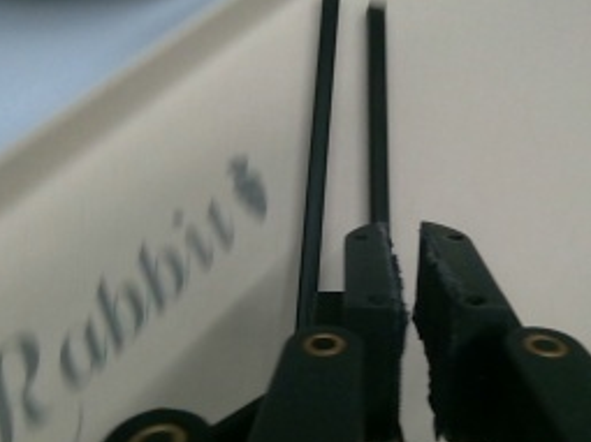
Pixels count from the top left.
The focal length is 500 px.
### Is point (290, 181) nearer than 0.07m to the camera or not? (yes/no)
No.

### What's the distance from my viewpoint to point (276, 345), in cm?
13.3cm.

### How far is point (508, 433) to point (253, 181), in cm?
10.6cm.

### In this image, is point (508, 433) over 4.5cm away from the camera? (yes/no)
Yes.

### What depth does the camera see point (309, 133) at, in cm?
16.1cm.

